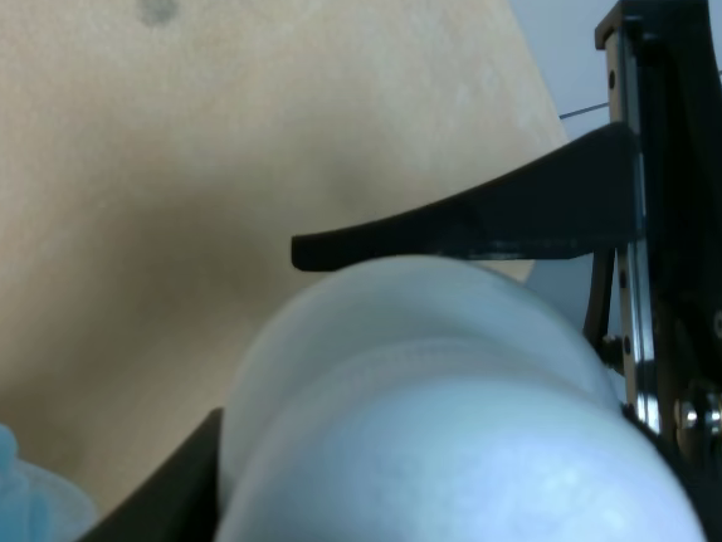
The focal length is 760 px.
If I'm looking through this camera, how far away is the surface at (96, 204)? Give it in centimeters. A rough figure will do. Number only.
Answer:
33
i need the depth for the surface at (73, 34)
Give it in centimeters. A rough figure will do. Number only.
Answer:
33
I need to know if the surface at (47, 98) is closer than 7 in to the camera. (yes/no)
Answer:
No
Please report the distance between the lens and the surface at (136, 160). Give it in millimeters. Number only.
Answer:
343
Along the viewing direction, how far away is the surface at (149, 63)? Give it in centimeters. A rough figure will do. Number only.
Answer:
35
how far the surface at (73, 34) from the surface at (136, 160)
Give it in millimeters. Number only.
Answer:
58
